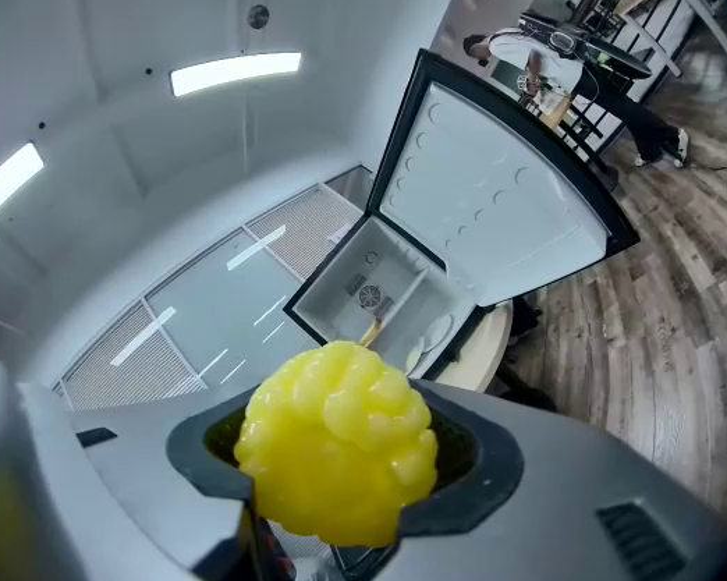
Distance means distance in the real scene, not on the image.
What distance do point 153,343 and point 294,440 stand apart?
191.9cm

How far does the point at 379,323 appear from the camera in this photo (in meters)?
0.665

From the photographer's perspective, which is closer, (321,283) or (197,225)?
(321,283)

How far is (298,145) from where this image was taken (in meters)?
2.594

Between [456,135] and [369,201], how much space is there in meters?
0.298

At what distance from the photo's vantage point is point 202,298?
1414 millimetres

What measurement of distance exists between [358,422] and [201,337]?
1.746m

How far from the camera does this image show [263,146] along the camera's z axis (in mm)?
2360

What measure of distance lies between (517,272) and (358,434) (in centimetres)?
47.6

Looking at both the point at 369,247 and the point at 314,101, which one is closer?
the point at 369,247

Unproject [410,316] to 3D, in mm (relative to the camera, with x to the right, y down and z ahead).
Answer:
(180, 102, 805)

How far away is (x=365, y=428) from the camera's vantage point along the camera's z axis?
2.63 inches

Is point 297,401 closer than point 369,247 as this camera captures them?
Yes

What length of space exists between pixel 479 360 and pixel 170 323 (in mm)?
1936

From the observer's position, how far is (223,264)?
158.9cm

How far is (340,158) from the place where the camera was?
2.749 m

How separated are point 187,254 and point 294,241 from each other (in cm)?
102.0

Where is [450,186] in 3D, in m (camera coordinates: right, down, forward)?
(0.178, -0.206, 0.380)

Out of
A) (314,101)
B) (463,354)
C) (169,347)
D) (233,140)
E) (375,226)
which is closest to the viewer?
(463,354)

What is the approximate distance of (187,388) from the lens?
1112 millimetres

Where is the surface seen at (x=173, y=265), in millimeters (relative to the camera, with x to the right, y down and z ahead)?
(-1663, -200, 1414)

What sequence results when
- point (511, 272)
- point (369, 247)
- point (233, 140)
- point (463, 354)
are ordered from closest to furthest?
1. point (511, 272)
2. point (463, 354)
3. point (369, 247)
4. point (233, 140)

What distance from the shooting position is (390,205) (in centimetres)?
52.4
